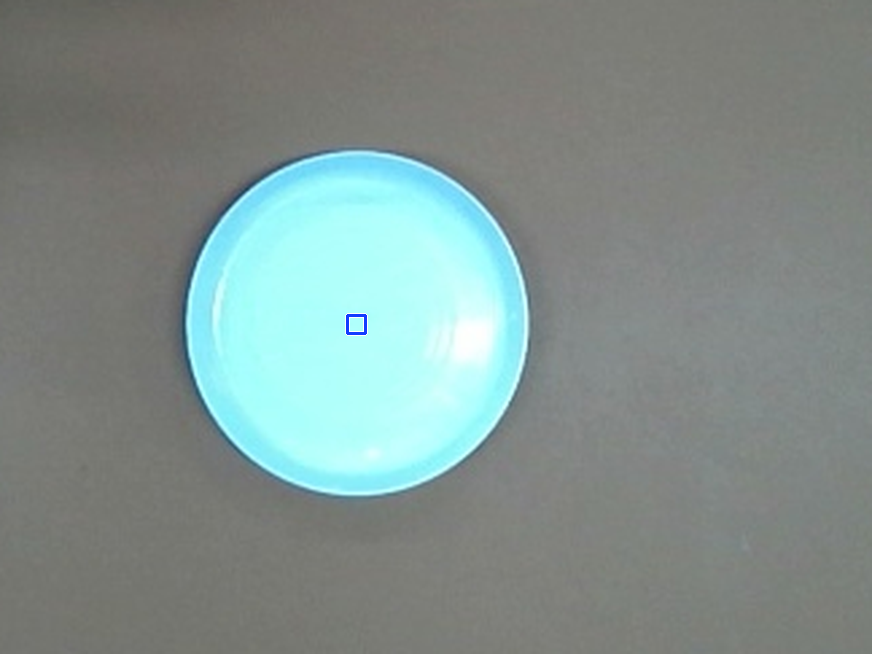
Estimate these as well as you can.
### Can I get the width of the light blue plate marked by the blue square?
18.7 centimetres

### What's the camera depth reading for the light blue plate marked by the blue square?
57.9 centimetres

